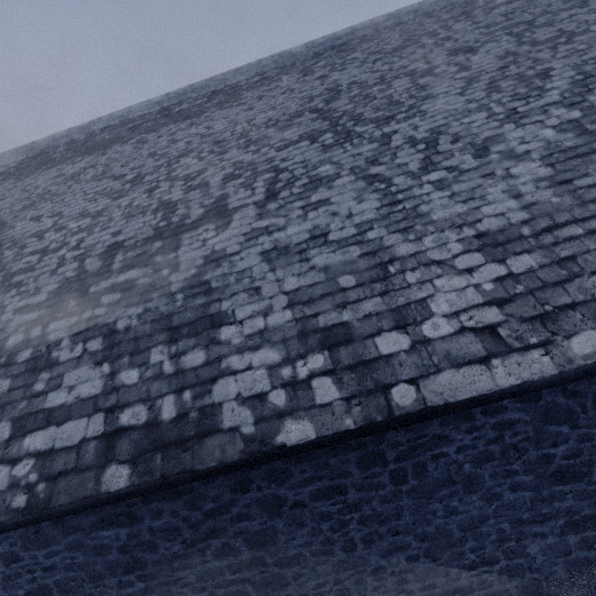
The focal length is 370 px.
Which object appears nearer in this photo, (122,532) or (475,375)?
(475,375)

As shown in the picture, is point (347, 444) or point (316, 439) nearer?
point (316, 439)

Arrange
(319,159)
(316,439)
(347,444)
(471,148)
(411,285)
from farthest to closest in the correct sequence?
1. (319,159)
2. (471,148)
3. (411,285)
4. (347,444)
5. (316,439)

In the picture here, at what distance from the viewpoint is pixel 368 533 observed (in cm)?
420

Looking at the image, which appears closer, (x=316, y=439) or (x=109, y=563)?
(x=316, y=439)

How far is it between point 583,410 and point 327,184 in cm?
432

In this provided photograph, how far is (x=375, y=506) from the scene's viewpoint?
414cm

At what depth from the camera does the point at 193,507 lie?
4.07 metres

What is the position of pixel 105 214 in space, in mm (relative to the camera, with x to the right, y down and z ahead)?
(-3756, -1632, 6889)

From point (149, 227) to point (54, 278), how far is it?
6.03 feet

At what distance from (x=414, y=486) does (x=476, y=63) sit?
24.3 feet

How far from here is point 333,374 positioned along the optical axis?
4106 mm

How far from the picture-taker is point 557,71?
6.35 m

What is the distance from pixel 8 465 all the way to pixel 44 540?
97 centimetres

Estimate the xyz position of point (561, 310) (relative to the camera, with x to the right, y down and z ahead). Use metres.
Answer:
(2.77, 0.13, 4.07)

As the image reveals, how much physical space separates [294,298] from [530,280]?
2.71 m

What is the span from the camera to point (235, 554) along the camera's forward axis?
13.8 ft

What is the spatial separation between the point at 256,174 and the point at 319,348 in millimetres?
3719

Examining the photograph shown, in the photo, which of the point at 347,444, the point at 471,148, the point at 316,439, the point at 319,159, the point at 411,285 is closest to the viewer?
the point at 316,439

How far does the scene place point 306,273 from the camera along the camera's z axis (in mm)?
4961

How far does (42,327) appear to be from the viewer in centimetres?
539

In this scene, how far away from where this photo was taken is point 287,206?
5.81 metres

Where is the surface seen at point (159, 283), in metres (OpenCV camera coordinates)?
(-2.11, -0.23, 5.41)
